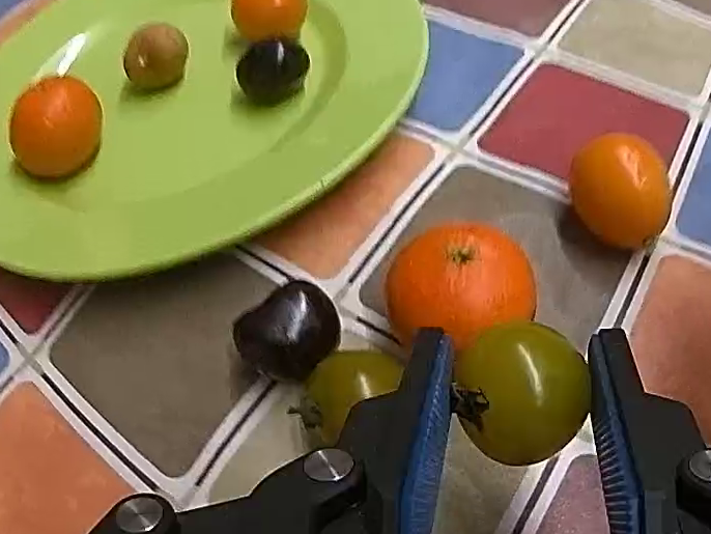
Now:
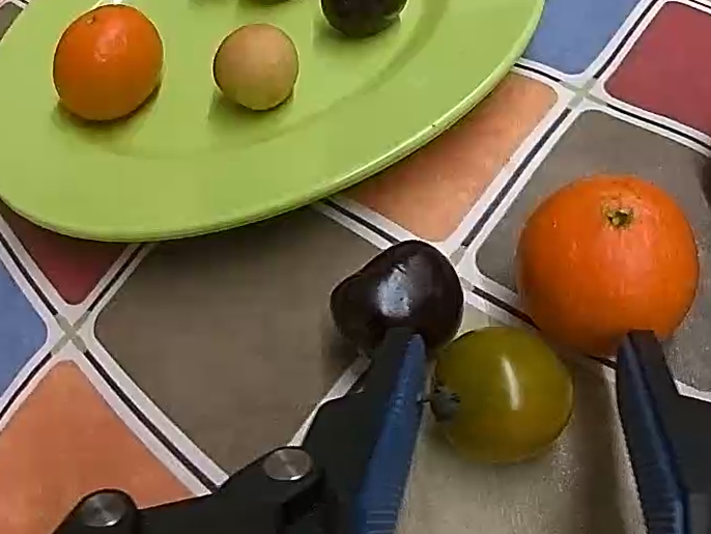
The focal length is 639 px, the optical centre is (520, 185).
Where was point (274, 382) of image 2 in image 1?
[194, 396]
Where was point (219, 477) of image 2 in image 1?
[159, 479]
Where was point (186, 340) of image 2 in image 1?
[123, 363]
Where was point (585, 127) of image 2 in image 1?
[457, 179]
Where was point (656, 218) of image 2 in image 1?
[494, 257]
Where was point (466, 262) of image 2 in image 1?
[351, 296]
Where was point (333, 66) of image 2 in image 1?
[244, 130]
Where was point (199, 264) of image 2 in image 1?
[133, 301]
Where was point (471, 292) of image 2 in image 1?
[353, 321]
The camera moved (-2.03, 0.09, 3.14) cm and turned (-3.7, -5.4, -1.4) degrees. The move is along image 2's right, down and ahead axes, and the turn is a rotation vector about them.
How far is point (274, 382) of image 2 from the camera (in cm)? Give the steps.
In image 1: (194, 396)
Lens distortion: too large to triangulate
Estimated depth: about 13.6 cm
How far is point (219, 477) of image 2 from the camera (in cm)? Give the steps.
In image 1: (159, 479)
Lens distortion: too large to triangulate
Estimated depth: about 12.0 cm
